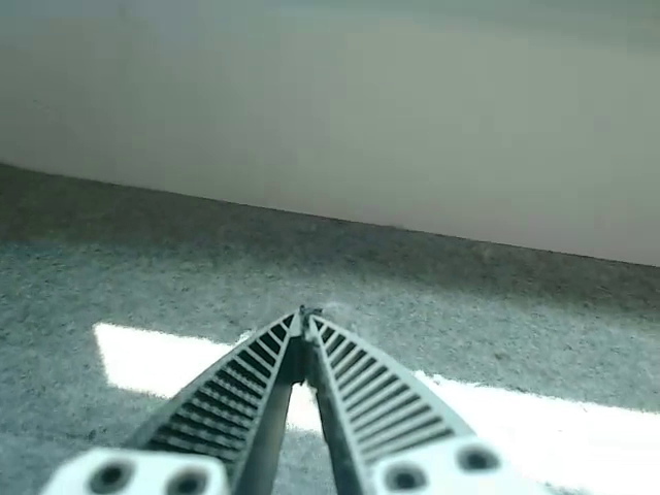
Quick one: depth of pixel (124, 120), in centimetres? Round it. 47
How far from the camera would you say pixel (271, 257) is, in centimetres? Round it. 42
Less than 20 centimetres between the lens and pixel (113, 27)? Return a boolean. false
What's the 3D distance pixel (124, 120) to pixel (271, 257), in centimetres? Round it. 21
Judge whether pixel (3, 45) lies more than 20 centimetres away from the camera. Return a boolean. true
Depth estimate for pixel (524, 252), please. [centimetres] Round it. 48
